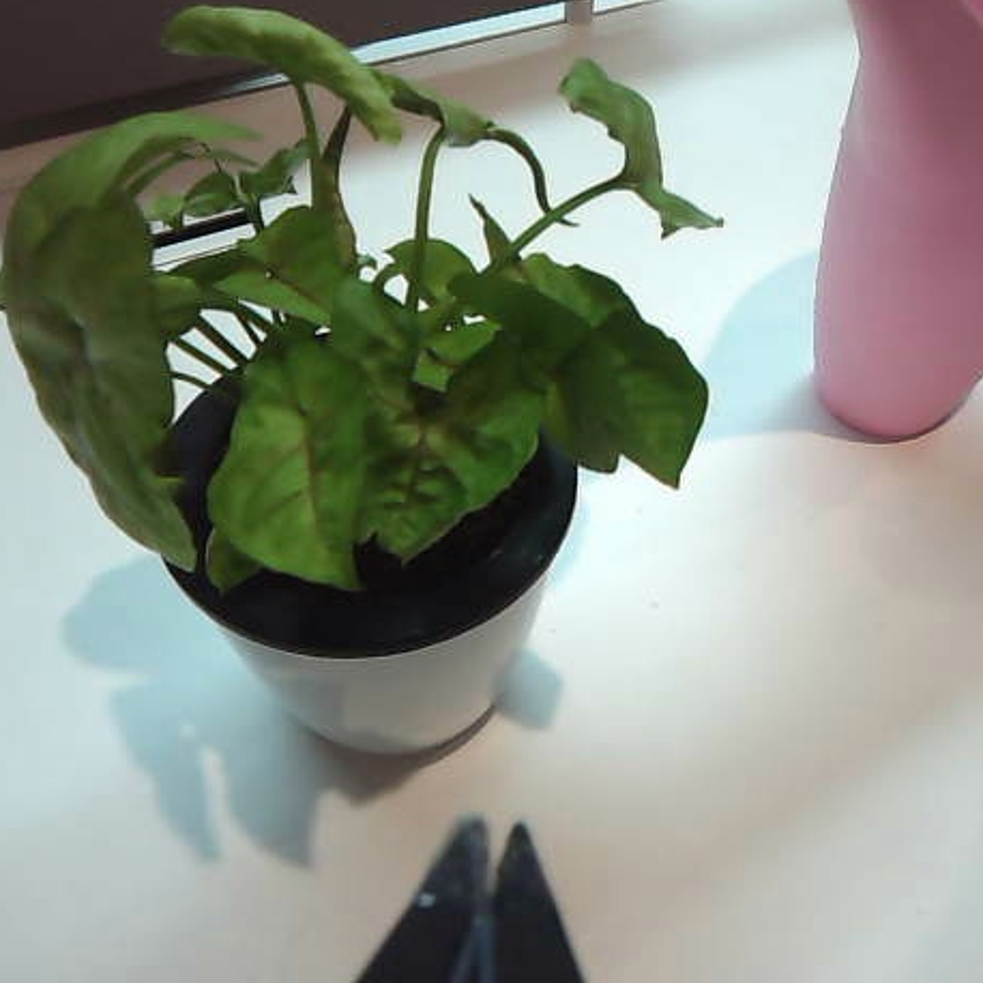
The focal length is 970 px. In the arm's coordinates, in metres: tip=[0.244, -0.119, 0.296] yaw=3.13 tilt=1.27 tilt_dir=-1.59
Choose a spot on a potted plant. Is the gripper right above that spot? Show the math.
Potted plant: at (370, 413)
Spot straight below the gripper: below the picture
Error right in the picture ≈ -0.042 m
Error up in the picture ≈ 0.129 m
Picture right, in the arm's axes = (cos(yaw), sin(yaw)) = (cos(3.13), sin(3.13)) = (-1.000, 0.012)
Picture up, in the arm's axes = (-sin(yaw), cos(yaw)) = (-0.012, -1.000)
Move = error right × picture right + error up × picture up = -0.042 × (-1.000, 0.012) + 0.129 × (-0.012, -1.000) = (0.040, -0.130) m
Target = tip + move = (0.244, -0.119) + (0.040, -0.130) = (0.284, -0.249) m
Distance to move = √(0.040² + (-0.130)²) = 0.136 m
Lined up (within 0.02 m)? 0.136 ≥ 0.02, so no
